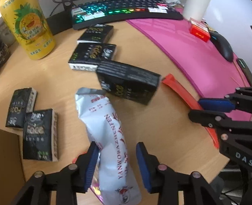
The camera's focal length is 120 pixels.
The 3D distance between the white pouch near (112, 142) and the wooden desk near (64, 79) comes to twelve centimetres.
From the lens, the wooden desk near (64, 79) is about fifteen centimetres away.
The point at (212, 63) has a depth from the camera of nineteen centimetres.
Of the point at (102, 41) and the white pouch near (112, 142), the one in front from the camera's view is the white pouch near (112, 142).
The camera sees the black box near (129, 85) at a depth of eleven centimetres.
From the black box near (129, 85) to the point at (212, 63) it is twenty-one centimetres.
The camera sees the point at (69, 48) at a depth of eighteen centimetres.
